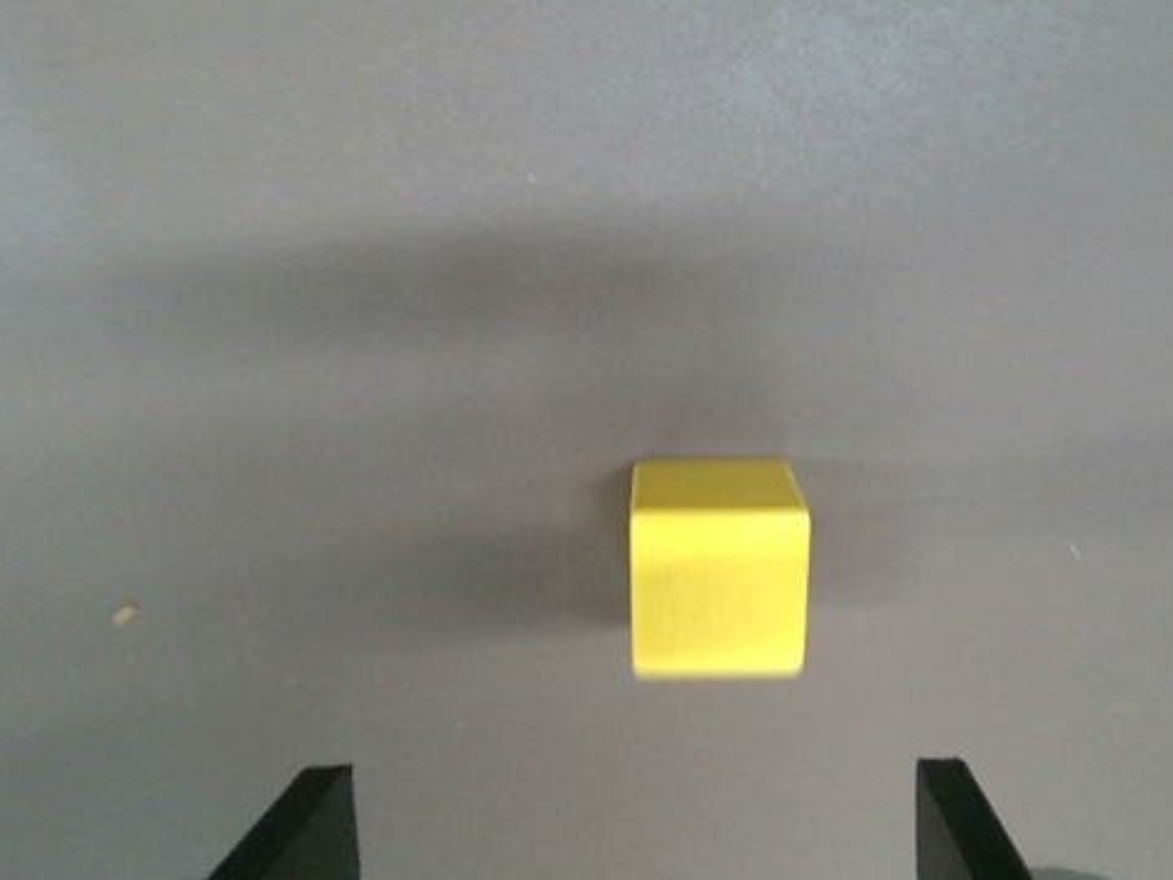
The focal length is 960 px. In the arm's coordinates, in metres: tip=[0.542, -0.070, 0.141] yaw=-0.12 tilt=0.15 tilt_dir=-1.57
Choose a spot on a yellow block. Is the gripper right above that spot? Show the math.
Yellow block: at (719, 527)
Going straight down, the gripper lands at: (648, 569)
Offset right in the picture ≈ 0.018 m
Offset up in the picture ≈ 0.010 m
Picture right, in the arm's axes = (cos(yaw), sin(yaw)) = (cos(-0.12), sin(-0.12)) = (0.993, -0.120)
Picture up, in the arm's axes = (-sin(yaw), cos(yaw)) = (0.120, 0.993)
Move = offset right * picture right + offset up * picture up = 0.018 * (0.993, -0.120) + 0.010 * (0.120, 0.993) = (0.019, 0.008) m
Target = tip + move = (0.542, -0.070) + (0.019, 0.008) = (0.561, -0.062) m
Distance to move = sqrt(0.019^2 + 0.008^2) = 0.021 m
Lined up (within 0.02 m)? 0.021 >= 0.02, so no
